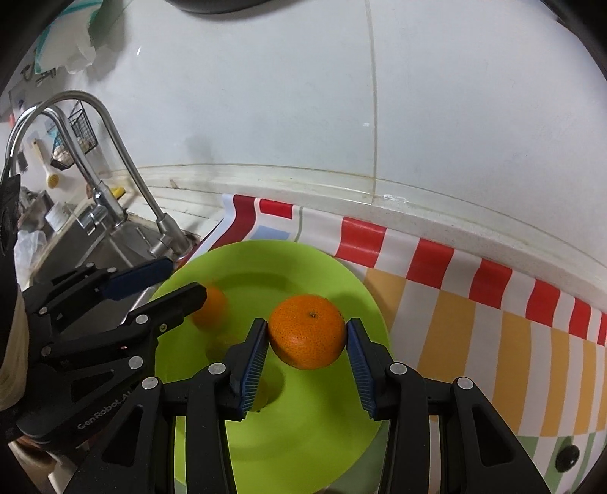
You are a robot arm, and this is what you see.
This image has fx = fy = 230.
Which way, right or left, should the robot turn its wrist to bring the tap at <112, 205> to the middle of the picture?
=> left
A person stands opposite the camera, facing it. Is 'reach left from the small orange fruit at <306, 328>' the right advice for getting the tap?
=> no
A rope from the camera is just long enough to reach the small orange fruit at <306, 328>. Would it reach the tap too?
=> no
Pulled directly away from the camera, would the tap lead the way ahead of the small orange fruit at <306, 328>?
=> yes
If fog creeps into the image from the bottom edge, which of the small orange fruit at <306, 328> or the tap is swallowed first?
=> the small orange fruit
